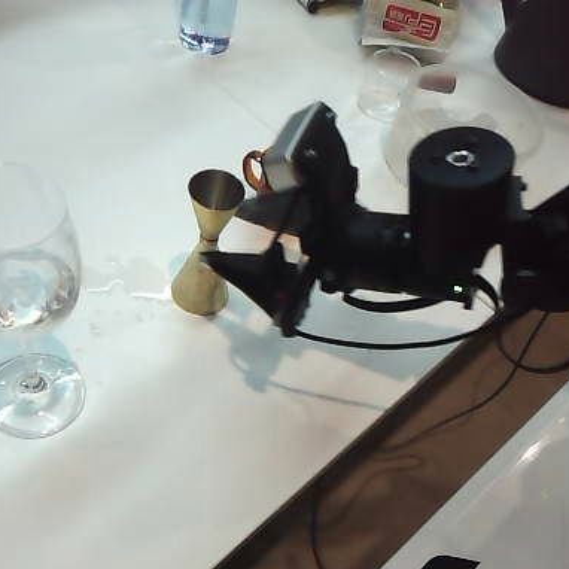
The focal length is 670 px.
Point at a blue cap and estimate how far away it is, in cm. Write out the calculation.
Pixel: (204, 23)
Edge pixels: (177, 27), (233, 27)
Apparent size = 233 − 177 = 56 px
True size ≈ 6.4 cm
Depth = focal length × true size / apparent size = 670 × 6.4 / 56 = 76.6 cm
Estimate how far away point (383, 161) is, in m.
0.75
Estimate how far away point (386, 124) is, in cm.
78.9
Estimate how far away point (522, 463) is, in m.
0.59
